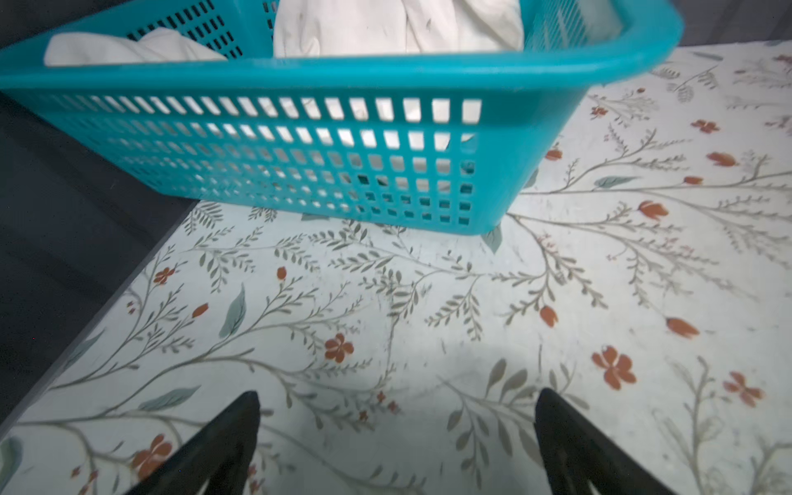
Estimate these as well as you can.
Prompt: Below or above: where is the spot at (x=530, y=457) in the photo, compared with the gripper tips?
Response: Below.

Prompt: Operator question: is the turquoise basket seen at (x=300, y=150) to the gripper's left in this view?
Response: Yes.

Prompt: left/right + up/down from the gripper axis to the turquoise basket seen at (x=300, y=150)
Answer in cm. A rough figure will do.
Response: 4cm to the left / 7cm up.

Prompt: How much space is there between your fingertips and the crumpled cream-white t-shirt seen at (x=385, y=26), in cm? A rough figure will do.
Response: ~30cm.

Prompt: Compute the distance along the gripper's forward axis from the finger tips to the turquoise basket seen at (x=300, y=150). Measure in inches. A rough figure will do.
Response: ~3in.

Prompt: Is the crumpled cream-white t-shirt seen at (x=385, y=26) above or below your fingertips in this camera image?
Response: Above.

